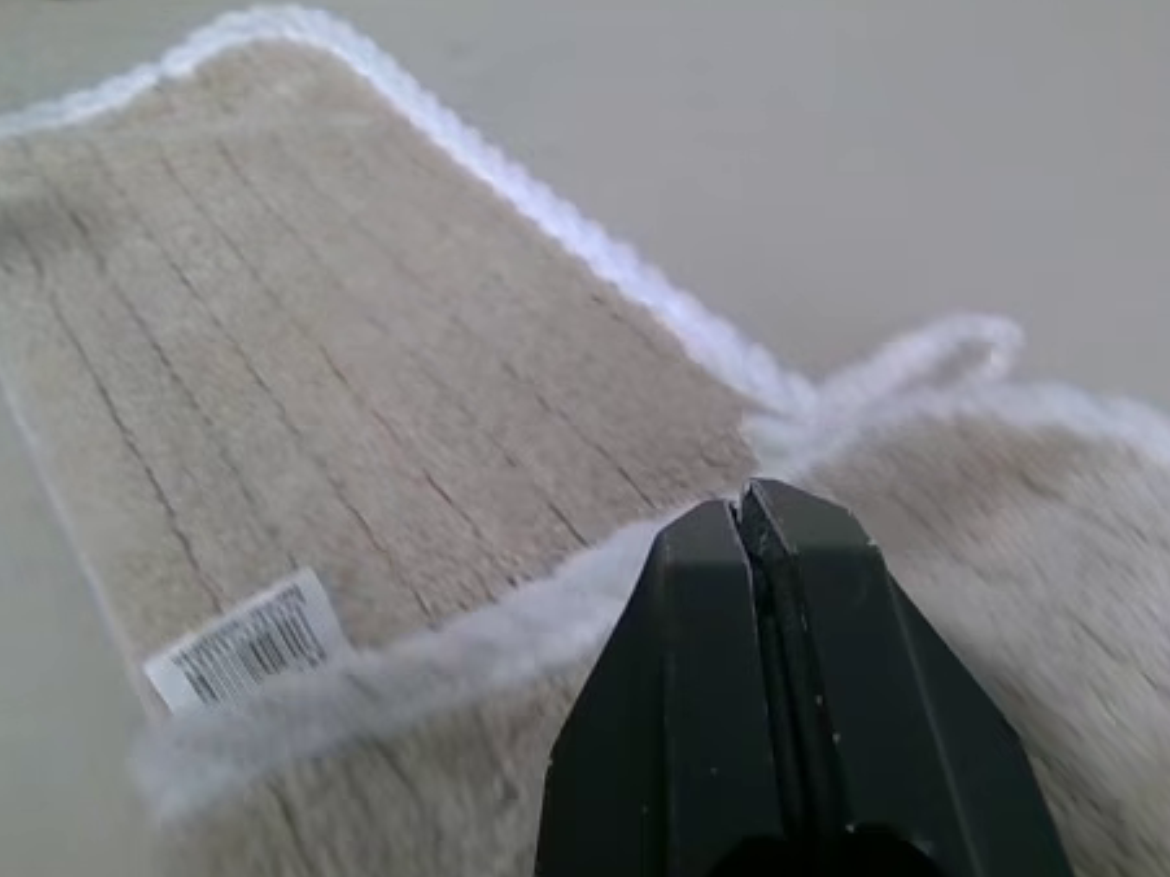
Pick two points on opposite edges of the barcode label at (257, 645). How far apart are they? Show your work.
Real size: about 2.1 cm
Edges: (162, 699), (330, 606)
Apparent size = sqrt((330 - 162)^2 + (699 - 606)^2) = 192 px
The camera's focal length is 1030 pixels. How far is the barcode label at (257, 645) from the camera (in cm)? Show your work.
Depth = focal length * real size / apparent size = 1030 * 2.1 / 192 = 11.3 cm
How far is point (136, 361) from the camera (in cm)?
16.6
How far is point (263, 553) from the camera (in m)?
0.126
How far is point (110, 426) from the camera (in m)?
0.154
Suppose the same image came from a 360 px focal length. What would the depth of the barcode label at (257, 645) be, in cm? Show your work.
Depth = focal length * real size / apparent size = 360 * 2.1 / 192 = 3.9 cm
